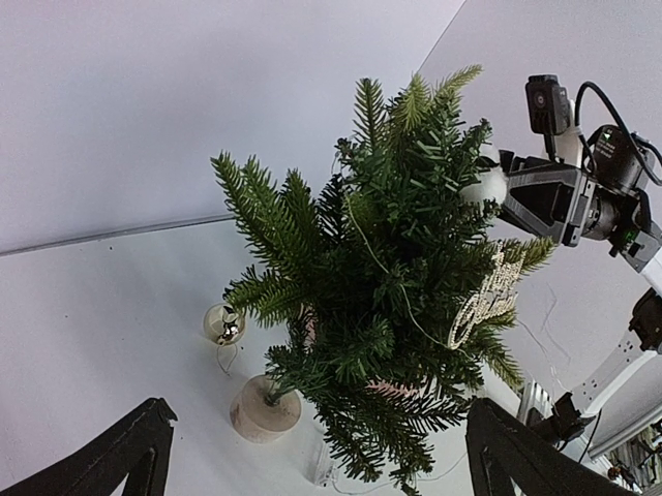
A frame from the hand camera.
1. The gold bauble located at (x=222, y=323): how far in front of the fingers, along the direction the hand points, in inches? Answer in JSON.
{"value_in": 11.1}
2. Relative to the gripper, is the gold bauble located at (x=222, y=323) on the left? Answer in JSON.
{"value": true}
